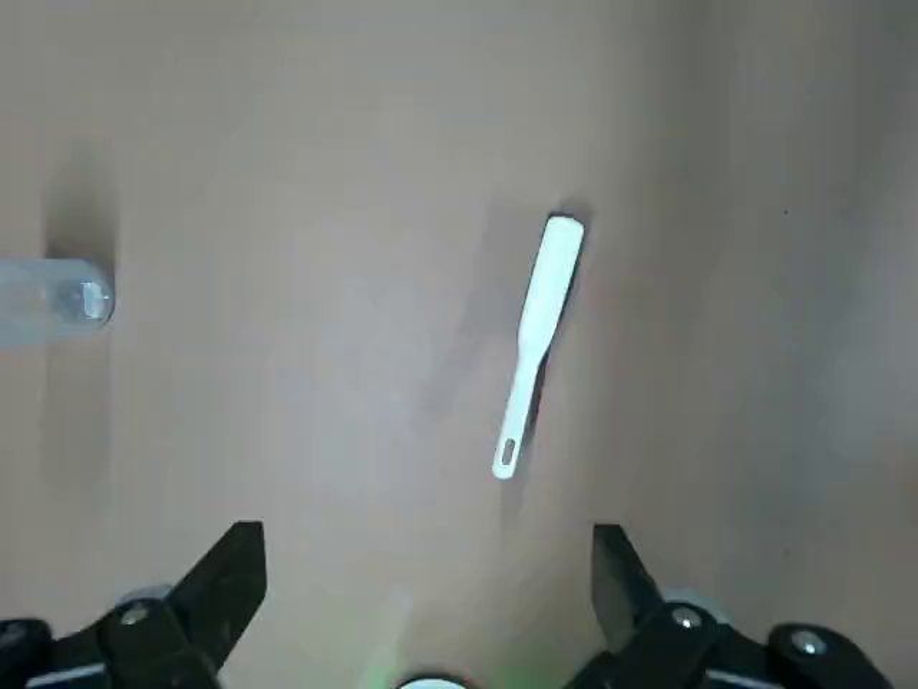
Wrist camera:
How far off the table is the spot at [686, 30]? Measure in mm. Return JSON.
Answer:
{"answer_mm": 0}
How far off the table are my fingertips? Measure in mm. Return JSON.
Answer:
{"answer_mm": 486}
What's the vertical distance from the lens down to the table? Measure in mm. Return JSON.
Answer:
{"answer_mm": 631}
